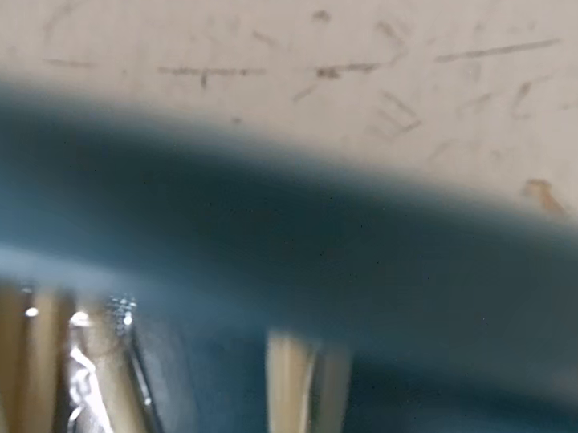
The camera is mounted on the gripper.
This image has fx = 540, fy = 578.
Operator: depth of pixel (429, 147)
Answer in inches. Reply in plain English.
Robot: Pixel (429, 147) has a depth from the camera of 3 in.
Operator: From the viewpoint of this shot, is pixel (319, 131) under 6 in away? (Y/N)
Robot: Y
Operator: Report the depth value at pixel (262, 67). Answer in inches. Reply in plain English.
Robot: The z-distance from the camera to pixel (262, 67) is 3 in.
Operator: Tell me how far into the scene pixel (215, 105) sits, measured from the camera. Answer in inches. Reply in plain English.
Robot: Pixel (215, 105) lies at roughly 3 in from the camera.
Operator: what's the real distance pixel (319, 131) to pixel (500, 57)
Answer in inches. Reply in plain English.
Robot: Measured point to point, pixel (319, 131) and pixel (500, 57) are 1 in apart.
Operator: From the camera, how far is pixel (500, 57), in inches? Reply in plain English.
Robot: The z-distance from the camera to pixel (500, 57) is 3 in.
